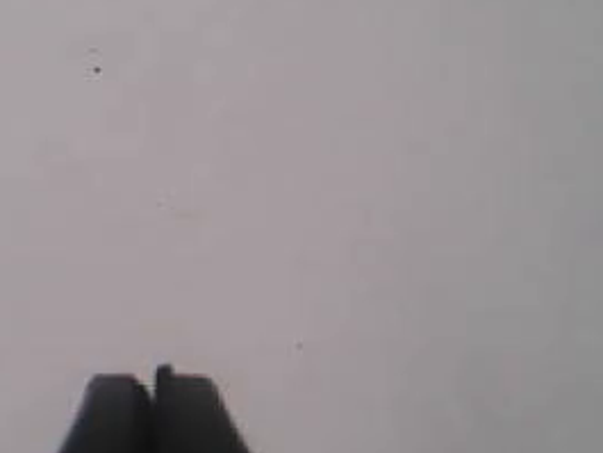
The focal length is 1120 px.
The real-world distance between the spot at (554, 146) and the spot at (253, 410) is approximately 0.10 meters.
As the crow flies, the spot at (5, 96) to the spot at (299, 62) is 0.08 meters.
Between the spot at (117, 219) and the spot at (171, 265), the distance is 0.02 meters.
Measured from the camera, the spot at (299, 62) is 0.31 meters away.
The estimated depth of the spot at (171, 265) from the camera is 0.26 meters.
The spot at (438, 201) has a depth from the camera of 0.27 meters.
